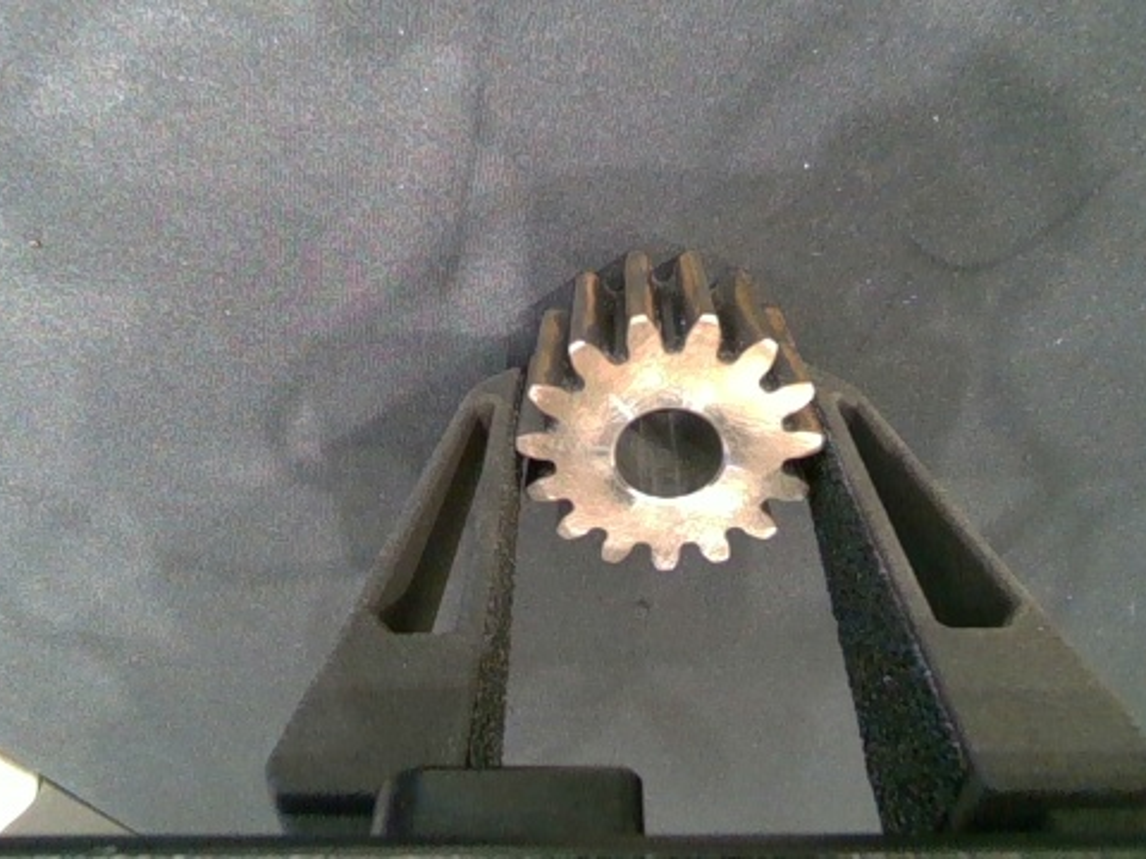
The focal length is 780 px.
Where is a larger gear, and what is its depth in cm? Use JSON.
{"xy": [652, 359], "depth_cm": 9.7}
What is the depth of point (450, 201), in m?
0.115
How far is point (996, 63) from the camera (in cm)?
10.4
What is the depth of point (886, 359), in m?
0.127
